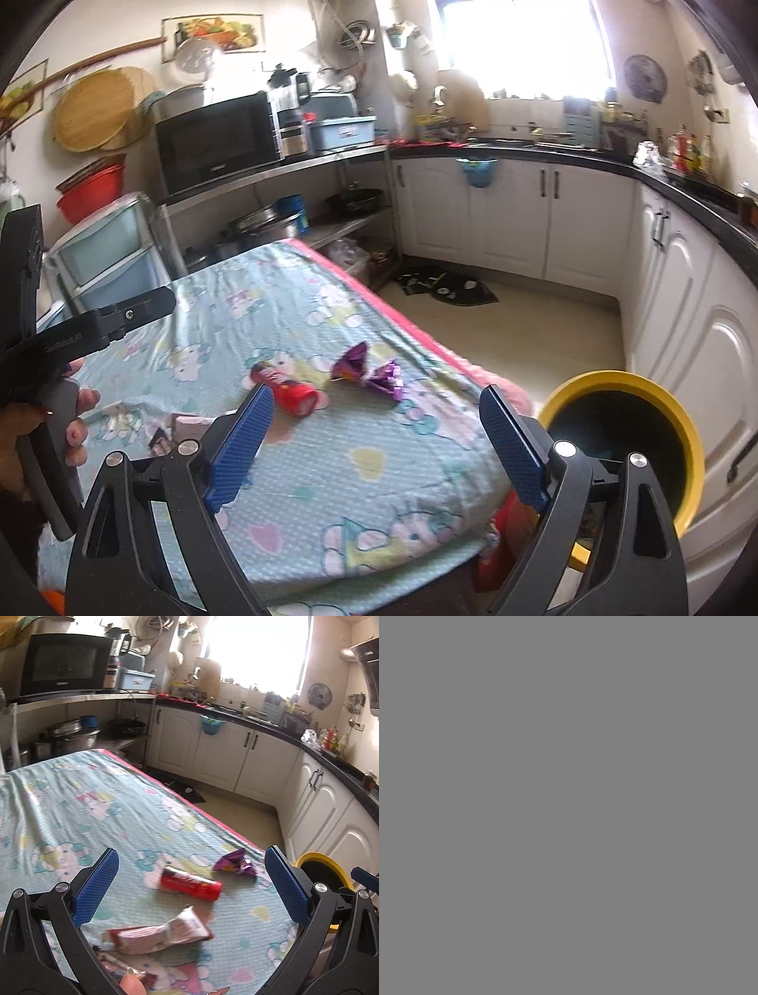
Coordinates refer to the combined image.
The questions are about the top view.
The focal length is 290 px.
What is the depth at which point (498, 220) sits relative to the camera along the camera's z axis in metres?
1.275

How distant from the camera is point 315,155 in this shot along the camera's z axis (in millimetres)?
1079

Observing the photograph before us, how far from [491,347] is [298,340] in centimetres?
93.8

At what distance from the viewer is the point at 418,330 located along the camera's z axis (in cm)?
37.4

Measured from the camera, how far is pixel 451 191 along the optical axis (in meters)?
1.342

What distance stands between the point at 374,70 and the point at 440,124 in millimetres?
566

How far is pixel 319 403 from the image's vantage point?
295 mm

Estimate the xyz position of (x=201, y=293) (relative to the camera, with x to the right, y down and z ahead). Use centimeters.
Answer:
(-39.5, -4.0, 57.0)

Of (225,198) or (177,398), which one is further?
(225,198)

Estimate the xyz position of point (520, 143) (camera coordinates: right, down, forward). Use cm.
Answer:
(78.9, -92.1, 125.7)

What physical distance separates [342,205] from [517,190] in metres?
0.867

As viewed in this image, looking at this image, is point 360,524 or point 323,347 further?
point 323,347

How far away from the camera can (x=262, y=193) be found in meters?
1.302

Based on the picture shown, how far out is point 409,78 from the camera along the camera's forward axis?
4.544 ft

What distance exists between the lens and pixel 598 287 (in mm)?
1100

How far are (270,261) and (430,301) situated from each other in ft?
3.182
